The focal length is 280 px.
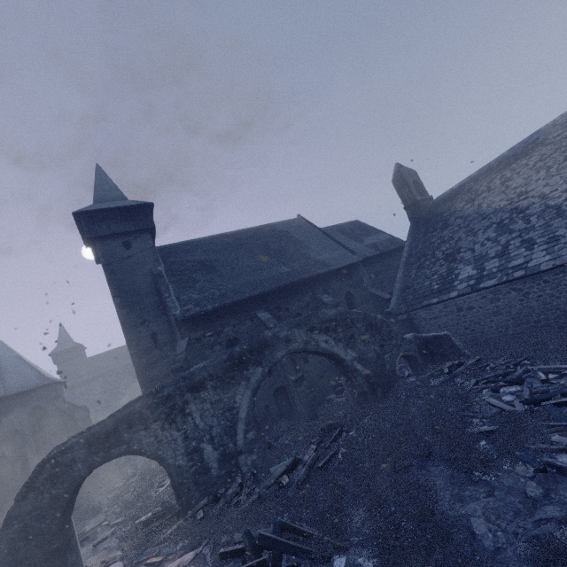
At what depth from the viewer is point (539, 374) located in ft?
29.6

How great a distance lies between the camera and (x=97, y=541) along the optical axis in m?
10.5

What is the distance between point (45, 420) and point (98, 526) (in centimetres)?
1014

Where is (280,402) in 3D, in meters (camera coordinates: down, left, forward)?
(6.40, 0.17, 15.23)

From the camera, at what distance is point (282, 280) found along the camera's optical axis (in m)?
17.7

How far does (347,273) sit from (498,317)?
9.03 metres

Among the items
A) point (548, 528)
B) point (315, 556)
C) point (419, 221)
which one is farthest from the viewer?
point (419, 221)

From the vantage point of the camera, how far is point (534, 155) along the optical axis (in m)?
14.6

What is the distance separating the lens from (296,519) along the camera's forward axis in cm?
670

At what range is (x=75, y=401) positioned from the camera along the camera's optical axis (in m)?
32.6

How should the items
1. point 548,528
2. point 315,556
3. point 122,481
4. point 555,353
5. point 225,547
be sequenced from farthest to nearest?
point 122,481 → point 555,353 → point 225,547 → point 315,556 → point 548,528

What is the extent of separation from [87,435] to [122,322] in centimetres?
783

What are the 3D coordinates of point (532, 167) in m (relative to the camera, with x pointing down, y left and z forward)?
(-5.82, -12.51, 14.27)

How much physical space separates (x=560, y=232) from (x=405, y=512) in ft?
40.3

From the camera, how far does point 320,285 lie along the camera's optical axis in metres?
18.8

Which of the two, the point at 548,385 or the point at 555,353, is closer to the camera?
the point at 548,385

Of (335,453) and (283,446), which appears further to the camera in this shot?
(283,446)

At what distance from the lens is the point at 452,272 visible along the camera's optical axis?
15.6 meters

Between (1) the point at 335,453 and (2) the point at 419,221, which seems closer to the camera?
(1) the point at 335,453

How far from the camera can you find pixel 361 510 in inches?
259

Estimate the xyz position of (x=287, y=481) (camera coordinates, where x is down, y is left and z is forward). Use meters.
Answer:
(5.83, -0.12, 8.35)

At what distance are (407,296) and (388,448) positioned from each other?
11932 millimetres

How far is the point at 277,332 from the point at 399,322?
9647mm
